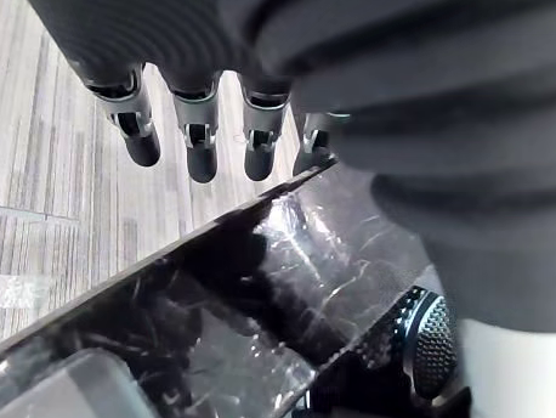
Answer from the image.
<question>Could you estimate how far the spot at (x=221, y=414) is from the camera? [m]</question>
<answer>0.078m.</answer>
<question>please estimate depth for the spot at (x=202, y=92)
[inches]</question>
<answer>6.0in.</answer>
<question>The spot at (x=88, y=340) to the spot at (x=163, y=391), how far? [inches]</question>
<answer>0.7in.</answer>
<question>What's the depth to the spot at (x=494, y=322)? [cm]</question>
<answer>7.1cm.</answer>
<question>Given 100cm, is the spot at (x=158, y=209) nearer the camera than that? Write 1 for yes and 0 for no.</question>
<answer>1</answer>
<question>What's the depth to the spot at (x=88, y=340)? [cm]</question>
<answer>7.3cm.</answer>
